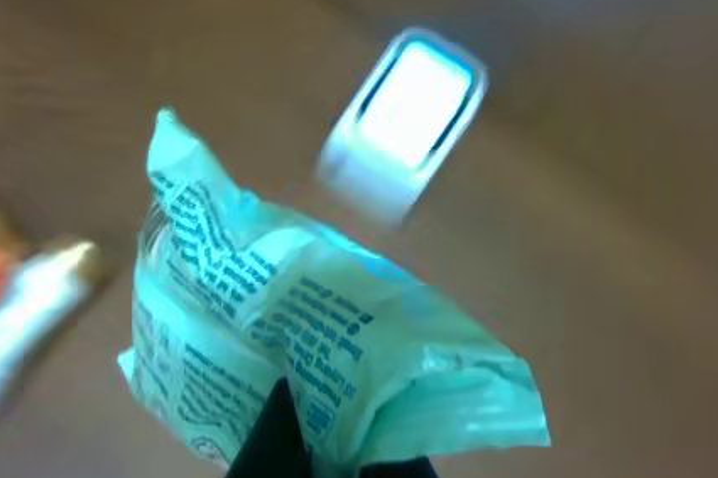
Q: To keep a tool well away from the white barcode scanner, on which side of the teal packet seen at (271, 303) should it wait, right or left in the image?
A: left
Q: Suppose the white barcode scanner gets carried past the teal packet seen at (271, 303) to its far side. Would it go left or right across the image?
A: left
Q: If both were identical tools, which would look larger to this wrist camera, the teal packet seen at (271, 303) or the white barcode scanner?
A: the teal packet
